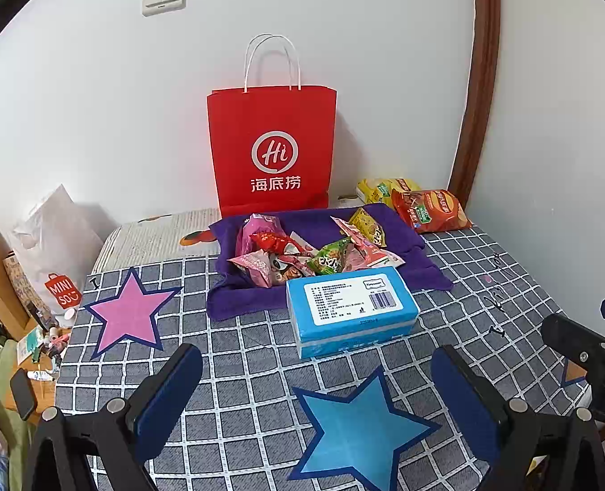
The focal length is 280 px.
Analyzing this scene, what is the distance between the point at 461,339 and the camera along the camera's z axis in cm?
33.6

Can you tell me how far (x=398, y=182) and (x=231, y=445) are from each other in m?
0.63

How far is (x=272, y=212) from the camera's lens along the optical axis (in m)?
0.53

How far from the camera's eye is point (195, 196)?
601 mm

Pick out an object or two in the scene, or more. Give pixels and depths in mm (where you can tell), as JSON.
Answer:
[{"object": "blue tissue pack", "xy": [351, 311], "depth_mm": 313}, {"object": "purple towel", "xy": [241, 302], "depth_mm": 366}, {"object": "snacks", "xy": [312, 249]}, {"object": "blue paper star", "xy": [357, 427], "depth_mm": 244}, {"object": "red paper bag", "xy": [272, 150], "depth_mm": 474}, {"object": "checked tablecloth", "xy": [250, 351], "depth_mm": 325}]

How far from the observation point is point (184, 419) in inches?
9.57

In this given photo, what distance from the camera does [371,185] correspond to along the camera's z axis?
2.052 ft

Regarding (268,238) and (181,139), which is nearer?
(268,238)

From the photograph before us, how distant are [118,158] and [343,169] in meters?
0.54

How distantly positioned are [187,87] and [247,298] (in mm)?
437

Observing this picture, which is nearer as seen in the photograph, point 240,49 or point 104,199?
point 240,49

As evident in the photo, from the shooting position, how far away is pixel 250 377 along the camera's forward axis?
29.7cm

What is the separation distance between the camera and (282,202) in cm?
54.6

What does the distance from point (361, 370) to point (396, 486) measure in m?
0.15

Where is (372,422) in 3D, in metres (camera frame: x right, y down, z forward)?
(0.074, 0.192, 0.247)

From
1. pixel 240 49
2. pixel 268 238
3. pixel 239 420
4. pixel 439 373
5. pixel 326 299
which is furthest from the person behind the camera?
pixel 240 49

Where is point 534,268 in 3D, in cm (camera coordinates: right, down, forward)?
(62.0, 4.8, 54.2)

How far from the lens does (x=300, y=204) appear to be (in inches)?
22.02
